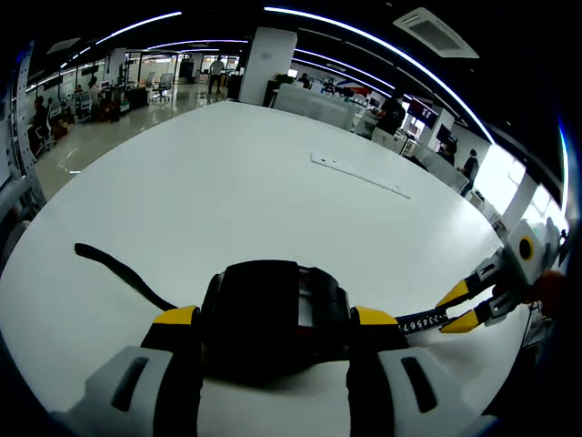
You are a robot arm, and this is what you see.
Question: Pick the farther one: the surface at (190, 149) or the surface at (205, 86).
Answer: the surface at (205, 86)

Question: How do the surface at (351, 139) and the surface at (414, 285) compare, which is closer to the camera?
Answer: the surface at (414, 285)

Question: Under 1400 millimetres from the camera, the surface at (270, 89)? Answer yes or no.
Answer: no

